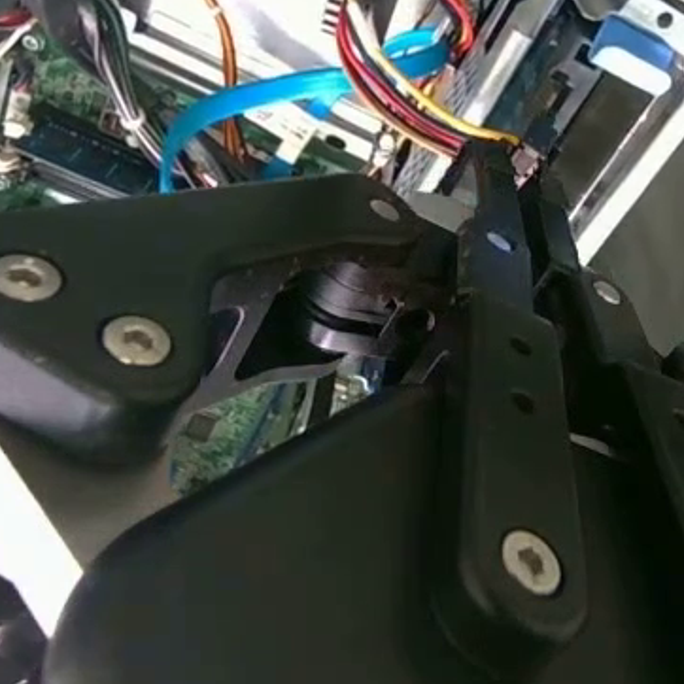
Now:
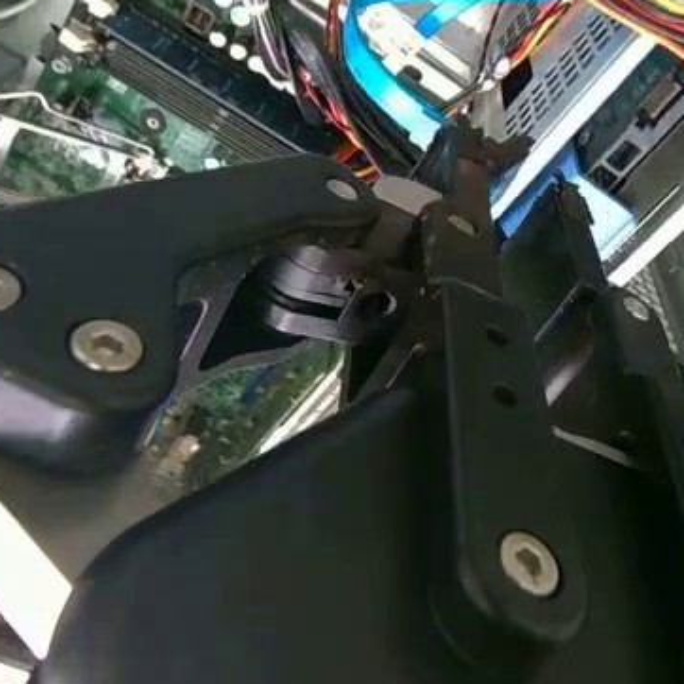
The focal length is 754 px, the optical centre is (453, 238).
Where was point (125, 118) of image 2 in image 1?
hidden
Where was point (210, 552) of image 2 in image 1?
on the gripper
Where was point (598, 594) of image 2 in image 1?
on the gripper
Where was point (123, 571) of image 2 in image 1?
on the gripper
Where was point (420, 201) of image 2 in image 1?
moved
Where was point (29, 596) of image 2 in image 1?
on the gripper
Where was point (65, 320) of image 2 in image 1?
on the gripper
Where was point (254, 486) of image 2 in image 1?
on the gripper
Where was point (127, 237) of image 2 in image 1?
on the gripper
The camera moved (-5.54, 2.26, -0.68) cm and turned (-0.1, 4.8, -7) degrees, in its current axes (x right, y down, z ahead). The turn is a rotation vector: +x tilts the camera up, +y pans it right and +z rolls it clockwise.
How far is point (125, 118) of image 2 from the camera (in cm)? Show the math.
Same point in image 1: hidden, so can't triangulate
Depth by eye: about 33.1 cm
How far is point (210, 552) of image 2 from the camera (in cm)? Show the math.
Same point in image 1: it moves with the camera, so can't triangulate
Depth by eye: about 5.9 cm
